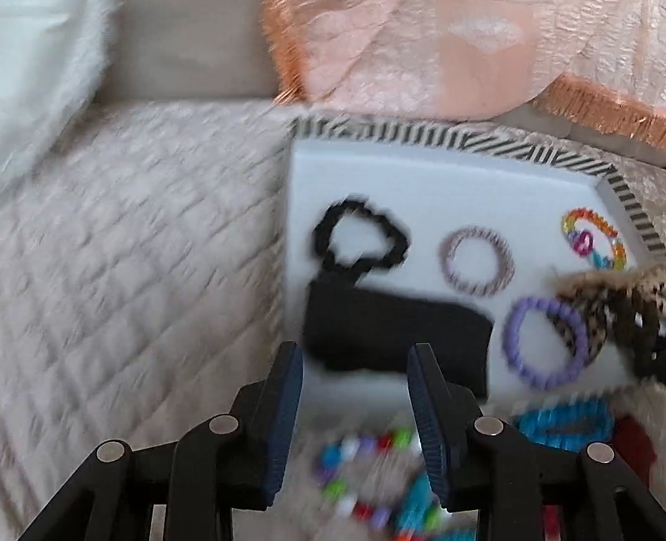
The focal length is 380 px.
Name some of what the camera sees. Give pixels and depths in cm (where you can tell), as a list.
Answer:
- quilted cover (79, 324): 20.8 cm
- multicoloured bead bracelet (389, 485)
- striped tray (649, 231): 26.7 cm

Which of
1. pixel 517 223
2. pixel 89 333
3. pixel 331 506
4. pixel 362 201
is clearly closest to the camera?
pixel 331 506

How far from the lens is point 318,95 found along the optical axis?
1.187ft

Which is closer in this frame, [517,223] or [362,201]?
[362,201]

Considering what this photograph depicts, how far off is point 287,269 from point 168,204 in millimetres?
118

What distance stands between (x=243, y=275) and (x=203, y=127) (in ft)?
0.623

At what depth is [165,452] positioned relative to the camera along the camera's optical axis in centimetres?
7.5

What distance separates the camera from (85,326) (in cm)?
20.8

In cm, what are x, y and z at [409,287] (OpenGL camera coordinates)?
(4.9, -1.1, -24.1)

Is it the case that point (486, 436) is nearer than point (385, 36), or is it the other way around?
point (486, 436)

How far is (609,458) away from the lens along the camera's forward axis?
5.8 centimetres

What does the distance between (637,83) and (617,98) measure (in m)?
0.038

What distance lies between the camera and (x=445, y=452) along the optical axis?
71mm

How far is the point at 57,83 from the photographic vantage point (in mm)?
234

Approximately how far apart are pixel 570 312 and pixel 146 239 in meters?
0.307

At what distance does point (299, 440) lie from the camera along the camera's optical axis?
18.4 centimetres

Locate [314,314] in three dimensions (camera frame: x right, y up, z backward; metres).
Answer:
(-0.009, -0.022, -0.189)

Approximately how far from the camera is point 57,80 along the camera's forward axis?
23.3 cm
